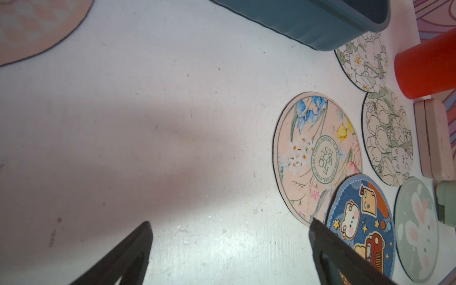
> Do we move right or left to line up with the pink floral coaster at (315, 151)?
Right, judging by the image.
> How far are the pincers' tips from the blue bear-and-cake coaster at (360, 217)?
Distance is 25.2 centimetres.
> The rabbit coaster at (415, 213) sits on which side of the fingers, left or right?
Right, I think.
> What is the forward (approach-axis) distance from the jaw tips to the pink floral coaster at (315, 151)?
That'd be 12.7 centimetres.
